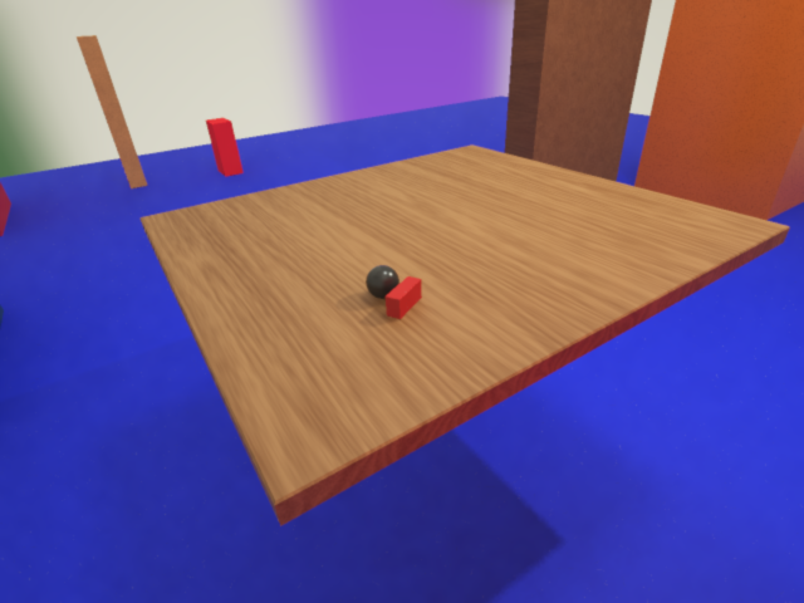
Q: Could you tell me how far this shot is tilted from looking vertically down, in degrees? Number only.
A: 58
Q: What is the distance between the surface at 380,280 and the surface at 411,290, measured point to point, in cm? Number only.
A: 4.1
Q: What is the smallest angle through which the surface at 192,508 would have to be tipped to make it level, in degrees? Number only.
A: 0
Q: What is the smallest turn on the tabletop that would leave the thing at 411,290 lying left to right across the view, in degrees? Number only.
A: 61
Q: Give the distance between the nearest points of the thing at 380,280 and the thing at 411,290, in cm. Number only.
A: 0.6
